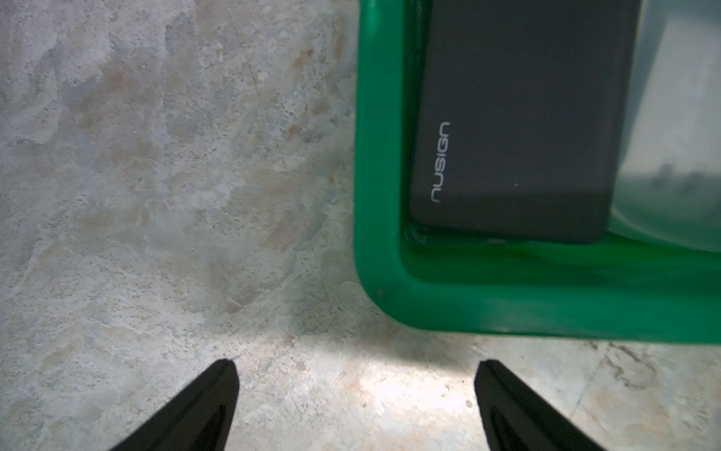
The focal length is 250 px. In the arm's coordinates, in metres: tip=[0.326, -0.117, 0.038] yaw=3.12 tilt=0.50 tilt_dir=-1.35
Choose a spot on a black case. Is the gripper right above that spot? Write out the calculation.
Black case: pixel (527, 71)
Spot straight below the gripper: (365, 337)
Offset right in the picture ≈ 0.064 m
Offset up in the picture ≈ 0.104 m
Picture right, in the arm's axes = (cos(yaw), sin(yaw)) = (cos(3.12), sin(3.12)) = (-1.000, 0.022)
Picture up, in the arm's axes = (-sin(yaw), cos(yaw)) = (-0.022, -1.000)
Move = offset right · picture right + offset up · picture up = 0.064 · (-1.000, 0.022) + 0.104 · (-0.022, -1.000) = (-0.066, -0.103) m
Goal = tip + move = (0.326, -0.117) + (-0.066, -0.103) = (0.260, -0.220) m
Length of the move = √((-0.066)² + (-0.103)²) = 0.122 m
Lined up (within 0.02 m)? 0.122 ≥ 0.02, so no
